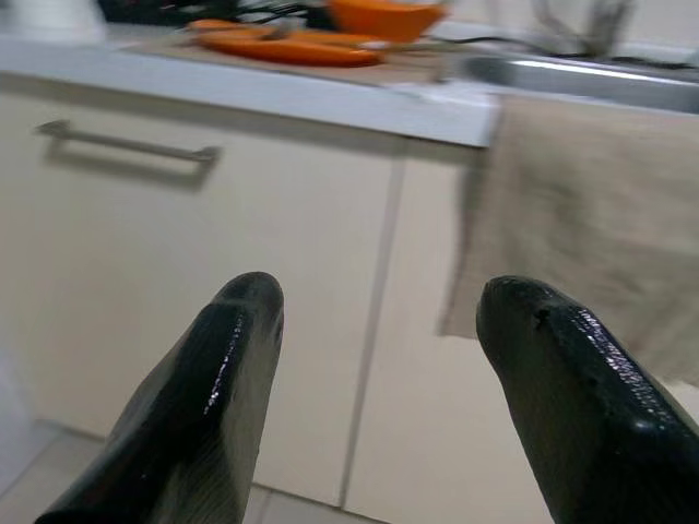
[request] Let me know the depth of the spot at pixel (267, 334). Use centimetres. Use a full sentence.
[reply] Along the camera's viewing axis, the spot at pixel (267, 334) is 8.4 centimetres out.
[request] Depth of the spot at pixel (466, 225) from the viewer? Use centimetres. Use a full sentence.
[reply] Along the camera's viewing axis, the spot at pixel (466, 225) is 44.4 centimetres out.
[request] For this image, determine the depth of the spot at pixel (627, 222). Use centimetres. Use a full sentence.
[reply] The camera sees the spot at pixel (627, 222) at a depth of 37.3 centimetres.
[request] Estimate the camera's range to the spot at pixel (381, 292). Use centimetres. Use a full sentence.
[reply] The camera sees the spot at pixel (381, 292) at a depth of 51.5 centimetres.
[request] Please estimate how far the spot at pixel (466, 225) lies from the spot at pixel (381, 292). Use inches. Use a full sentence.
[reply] The Euclidean distance from the spot at pixel (466, 225) to the spot at pixel (381, 292) measures 5.1 inches.
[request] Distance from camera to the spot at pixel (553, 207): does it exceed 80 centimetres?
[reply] no
